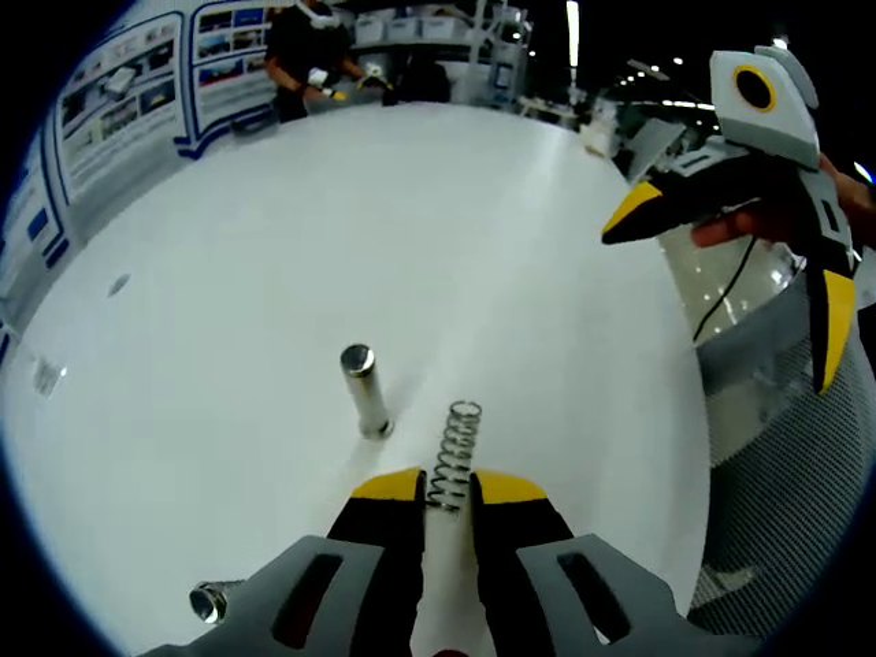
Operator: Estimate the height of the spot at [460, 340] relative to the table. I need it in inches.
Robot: about 0.0 inches
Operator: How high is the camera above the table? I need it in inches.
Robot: about 5.3 inches
